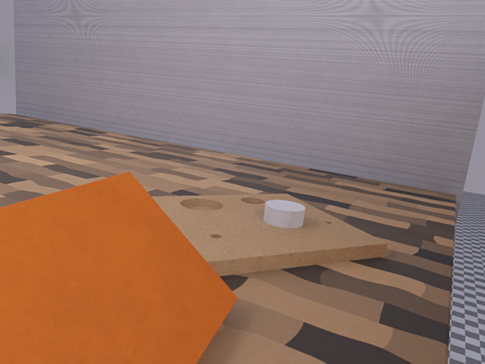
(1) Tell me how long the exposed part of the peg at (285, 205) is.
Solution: Approximately 19 mm.
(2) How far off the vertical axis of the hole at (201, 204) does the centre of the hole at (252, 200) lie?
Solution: Approximately 75 mm.
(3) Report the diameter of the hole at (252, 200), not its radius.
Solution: Approximately 32 mm.
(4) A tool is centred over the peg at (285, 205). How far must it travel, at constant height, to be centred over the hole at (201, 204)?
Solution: Approximately 103 mm.
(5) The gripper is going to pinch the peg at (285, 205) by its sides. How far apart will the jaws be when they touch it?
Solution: Approximately 45 mm.
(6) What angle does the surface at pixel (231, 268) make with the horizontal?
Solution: Approximately 90 degrees.
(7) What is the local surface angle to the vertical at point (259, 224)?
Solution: Approximately 90 degrees.
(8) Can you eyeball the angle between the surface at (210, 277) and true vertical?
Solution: Approximately 49 degrees.
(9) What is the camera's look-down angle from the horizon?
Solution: Approximately 12 degrees.
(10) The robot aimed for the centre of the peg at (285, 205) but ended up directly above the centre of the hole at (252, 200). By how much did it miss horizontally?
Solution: Approximately 84 mm.
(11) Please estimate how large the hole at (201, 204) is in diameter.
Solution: Approximately 52 mm.
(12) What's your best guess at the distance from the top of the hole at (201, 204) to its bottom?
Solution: Approximately 11 mm.
